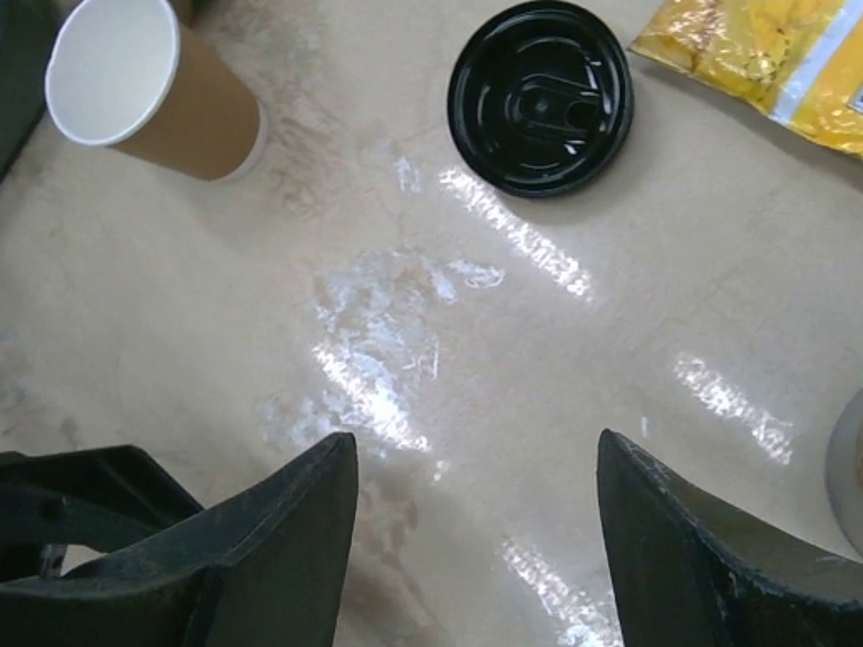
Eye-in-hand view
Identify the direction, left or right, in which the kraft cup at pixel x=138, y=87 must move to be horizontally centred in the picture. Right
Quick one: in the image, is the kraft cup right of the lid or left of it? Left
